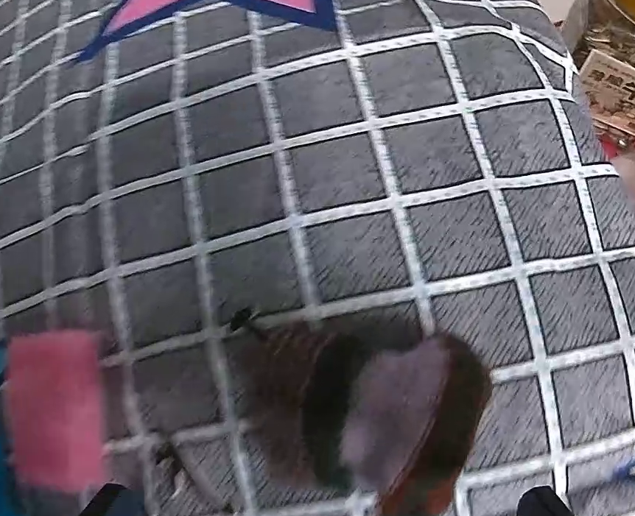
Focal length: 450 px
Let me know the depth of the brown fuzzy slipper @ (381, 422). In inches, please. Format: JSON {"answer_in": 4.8}
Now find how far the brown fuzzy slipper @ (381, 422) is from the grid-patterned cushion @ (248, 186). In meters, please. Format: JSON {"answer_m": 0.119}
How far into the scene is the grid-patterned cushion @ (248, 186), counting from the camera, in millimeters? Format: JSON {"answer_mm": 197}
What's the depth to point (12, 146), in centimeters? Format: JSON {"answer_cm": 22.9}
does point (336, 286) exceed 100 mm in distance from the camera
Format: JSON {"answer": true}
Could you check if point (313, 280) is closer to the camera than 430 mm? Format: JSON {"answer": true}
